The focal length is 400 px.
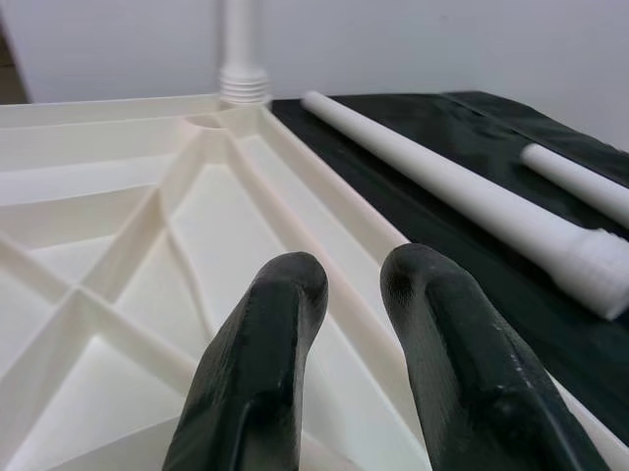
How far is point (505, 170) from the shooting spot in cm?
40.9

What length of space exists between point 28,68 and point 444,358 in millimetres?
483

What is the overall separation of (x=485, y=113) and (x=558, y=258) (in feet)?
1.218

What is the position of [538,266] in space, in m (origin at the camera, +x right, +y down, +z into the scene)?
(0.145, 0.022, 0.268)

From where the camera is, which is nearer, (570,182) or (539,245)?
(539,245)

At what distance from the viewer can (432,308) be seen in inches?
2.76

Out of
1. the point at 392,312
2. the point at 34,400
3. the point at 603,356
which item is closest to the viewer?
the point at 392,312

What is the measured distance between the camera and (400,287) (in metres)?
0.088

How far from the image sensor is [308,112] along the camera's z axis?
479 millimetres

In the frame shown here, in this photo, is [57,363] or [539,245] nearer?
[57,363]

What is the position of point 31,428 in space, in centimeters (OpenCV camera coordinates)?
(-10.7, 7.3, 14.9)

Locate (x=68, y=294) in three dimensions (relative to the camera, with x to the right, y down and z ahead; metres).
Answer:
(-0.116, 0.028, 0.184)

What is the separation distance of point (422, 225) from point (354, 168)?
0.312 feet

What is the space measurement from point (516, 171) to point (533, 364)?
0.396 metres

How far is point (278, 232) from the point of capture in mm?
261

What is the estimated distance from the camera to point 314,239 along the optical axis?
254 millimetres

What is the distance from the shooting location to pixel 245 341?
6.2cm

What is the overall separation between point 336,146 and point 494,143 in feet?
0.645

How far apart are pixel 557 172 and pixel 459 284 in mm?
371

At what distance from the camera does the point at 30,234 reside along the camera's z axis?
215 millimetres

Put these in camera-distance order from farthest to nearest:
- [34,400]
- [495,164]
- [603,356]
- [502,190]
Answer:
1. [495,164]
2. [502,190]
3. [603,356]
4. [34,400]

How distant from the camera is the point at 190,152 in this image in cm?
30.8

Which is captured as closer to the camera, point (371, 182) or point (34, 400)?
point (34, 400)
